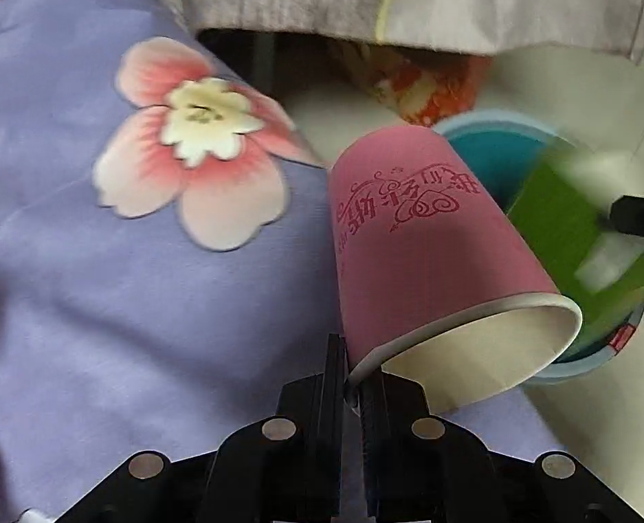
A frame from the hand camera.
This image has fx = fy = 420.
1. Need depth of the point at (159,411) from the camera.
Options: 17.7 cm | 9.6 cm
17.7 cm
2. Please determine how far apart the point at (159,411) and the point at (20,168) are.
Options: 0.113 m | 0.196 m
0.196 m
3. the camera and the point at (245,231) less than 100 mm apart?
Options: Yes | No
No
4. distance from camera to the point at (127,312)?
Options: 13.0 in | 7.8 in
7.8 in
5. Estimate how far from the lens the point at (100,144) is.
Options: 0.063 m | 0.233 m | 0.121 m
0.233 m
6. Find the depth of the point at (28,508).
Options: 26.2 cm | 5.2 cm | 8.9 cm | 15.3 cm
15.3 cm
